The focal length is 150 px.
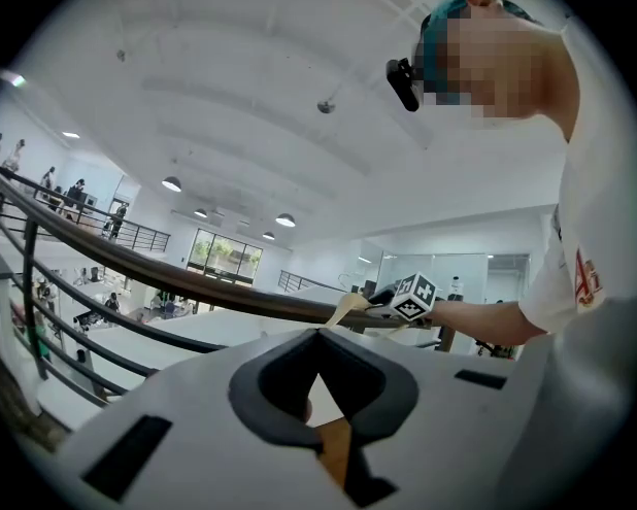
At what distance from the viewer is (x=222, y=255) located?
222.77 inches

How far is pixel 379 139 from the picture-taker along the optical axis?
234.1 centimetres

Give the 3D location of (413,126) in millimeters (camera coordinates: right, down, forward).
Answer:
(1492, -1989, 1786)

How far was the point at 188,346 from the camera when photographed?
1.214 feet

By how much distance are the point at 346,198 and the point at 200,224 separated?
18.967 feet

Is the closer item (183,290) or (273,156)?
(183,290)

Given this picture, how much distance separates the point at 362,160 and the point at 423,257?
2786mm

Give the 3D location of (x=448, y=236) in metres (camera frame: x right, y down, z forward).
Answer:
(3.018, -0.422, 3.012)

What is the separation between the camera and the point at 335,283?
3.810m

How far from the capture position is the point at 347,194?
155.07 inches

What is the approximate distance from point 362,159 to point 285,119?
1.752 meters

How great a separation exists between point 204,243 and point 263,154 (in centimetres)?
444.8

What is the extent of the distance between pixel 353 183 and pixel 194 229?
20.706ft

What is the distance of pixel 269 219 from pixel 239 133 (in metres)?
3.734

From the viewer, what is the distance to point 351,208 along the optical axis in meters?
3.587

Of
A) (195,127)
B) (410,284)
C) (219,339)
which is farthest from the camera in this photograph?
(195,127)

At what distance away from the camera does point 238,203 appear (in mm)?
5777

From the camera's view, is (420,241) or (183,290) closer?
(183,290)

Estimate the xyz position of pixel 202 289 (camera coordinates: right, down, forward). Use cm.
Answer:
(-34.1, 10.2, 39.0)

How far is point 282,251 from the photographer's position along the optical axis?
20.859ft

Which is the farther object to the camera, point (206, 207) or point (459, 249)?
point (206, 207)

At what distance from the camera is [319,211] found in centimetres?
535.1

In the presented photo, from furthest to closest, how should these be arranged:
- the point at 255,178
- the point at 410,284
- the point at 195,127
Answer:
the point at 255,178, the point at 195,127, the point at 410,284
